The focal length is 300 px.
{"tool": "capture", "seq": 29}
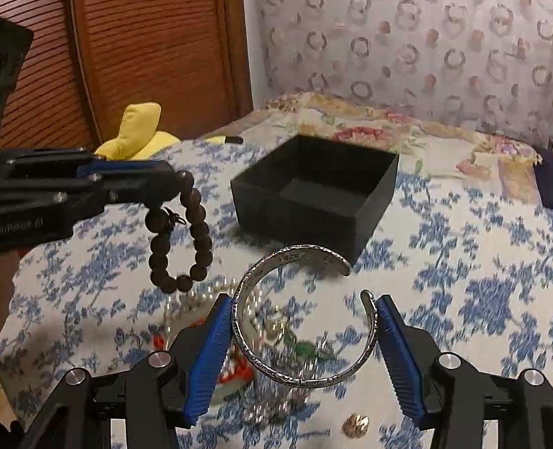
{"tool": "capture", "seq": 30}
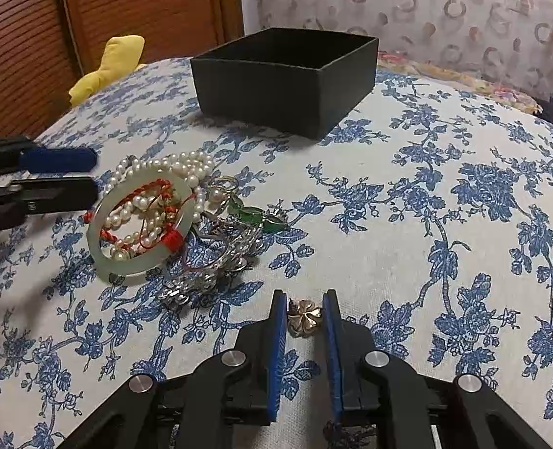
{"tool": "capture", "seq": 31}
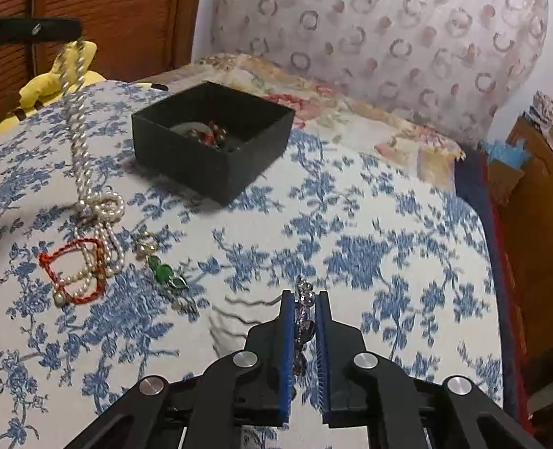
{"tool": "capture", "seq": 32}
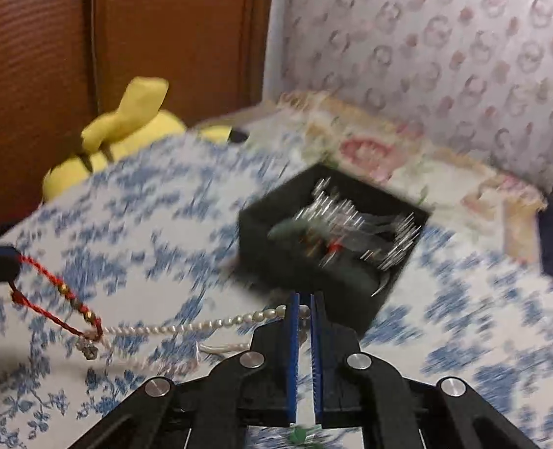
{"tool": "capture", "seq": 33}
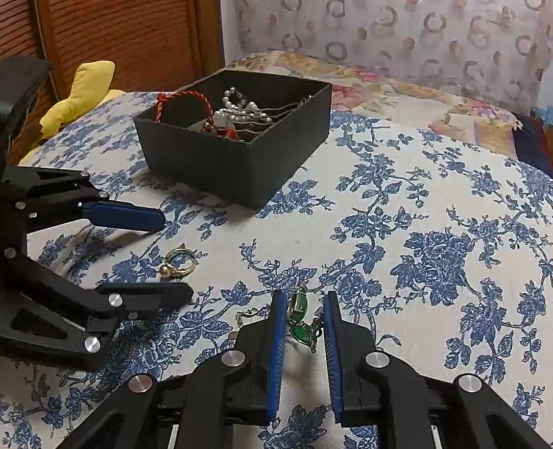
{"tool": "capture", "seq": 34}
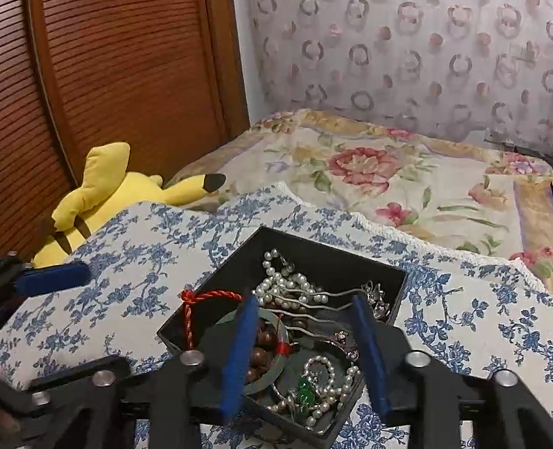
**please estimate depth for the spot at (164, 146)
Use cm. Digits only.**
105.9

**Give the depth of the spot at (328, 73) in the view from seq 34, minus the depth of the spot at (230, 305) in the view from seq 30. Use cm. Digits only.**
171.9

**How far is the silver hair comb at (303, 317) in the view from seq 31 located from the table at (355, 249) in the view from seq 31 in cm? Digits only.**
15.6

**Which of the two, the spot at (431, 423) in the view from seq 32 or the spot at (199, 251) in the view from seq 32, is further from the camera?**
spot at (199, 251) in the view from seq 32

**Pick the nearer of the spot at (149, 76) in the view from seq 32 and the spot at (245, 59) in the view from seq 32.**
spot at (149, 76) in the view from seq 32

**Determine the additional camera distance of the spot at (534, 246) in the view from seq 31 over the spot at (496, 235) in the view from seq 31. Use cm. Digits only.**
27.9

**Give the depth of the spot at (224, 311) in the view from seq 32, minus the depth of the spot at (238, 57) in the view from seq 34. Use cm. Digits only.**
-171.2

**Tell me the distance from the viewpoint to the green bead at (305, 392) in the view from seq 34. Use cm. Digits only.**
18.8

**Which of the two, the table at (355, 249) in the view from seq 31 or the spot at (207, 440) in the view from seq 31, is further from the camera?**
table at (355, 249) in the view from seq 31

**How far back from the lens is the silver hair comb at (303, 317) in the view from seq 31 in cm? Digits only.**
12.3

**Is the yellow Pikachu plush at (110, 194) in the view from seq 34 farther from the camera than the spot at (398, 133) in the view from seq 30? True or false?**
True.

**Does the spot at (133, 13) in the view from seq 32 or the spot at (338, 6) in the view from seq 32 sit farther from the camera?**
spot at (338, 6) in the view from seq 32

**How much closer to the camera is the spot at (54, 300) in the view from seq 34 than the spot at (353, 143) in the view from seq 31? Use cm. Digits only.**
73.4

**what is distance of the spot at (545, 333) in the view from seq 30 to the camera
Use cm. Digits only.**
9.7

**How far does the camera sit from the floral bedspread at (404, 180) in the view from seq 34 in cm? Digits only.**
91.4

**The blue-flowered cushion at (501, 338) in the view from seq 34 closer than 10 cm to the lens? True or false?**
False.

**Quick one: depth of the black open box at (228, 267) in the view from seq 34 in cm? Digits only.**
23.4

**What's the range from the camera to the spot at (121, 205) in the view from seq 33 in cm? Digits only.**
18.3

